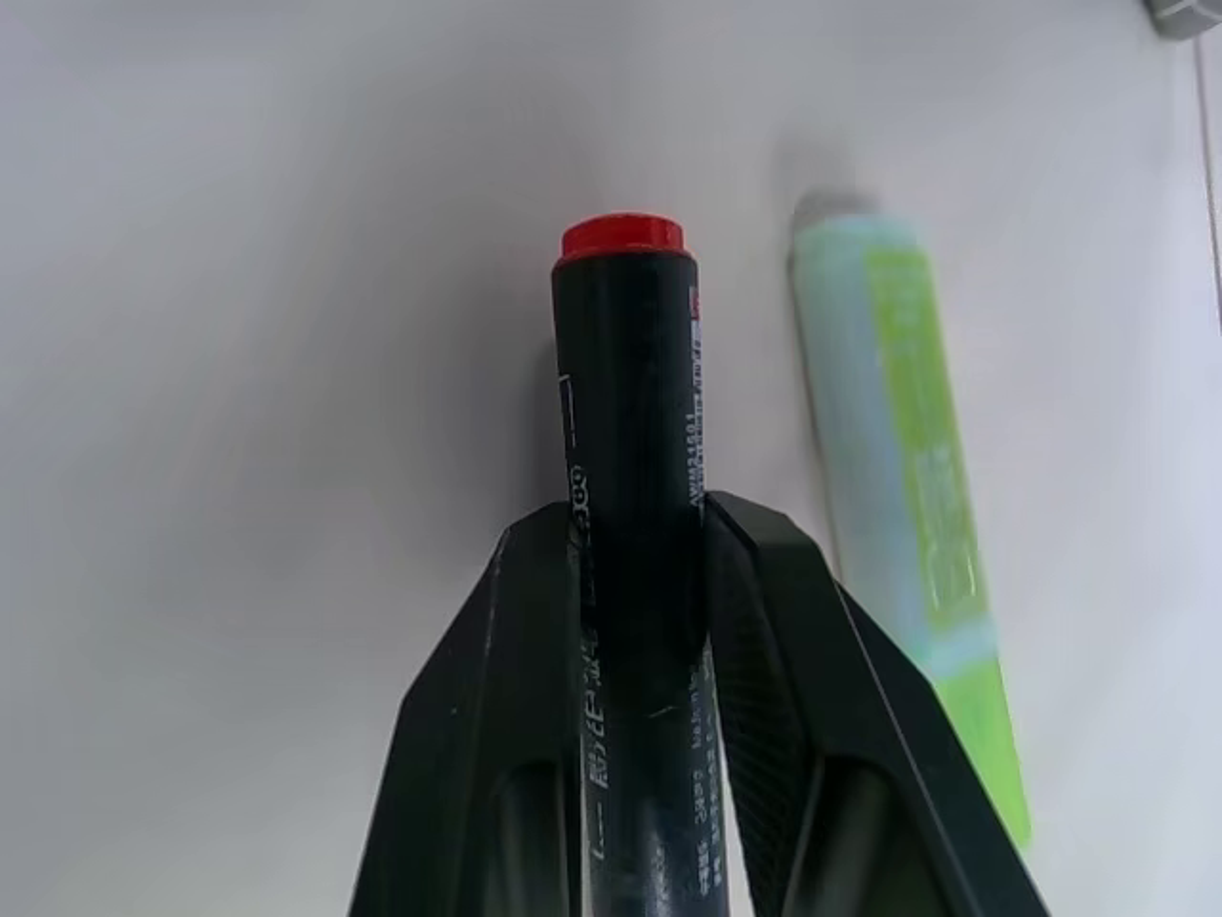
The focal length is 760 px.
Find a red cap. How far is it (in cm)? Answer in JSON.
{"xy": [613, 234], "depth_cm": 8.8}
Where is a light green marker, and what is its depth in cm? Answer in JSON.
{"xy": [863, 281], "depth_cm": 14.2}
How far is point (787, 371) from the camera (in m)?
0.133
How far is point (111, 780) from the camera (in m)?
0.079
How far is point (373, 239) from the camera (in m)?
0.097
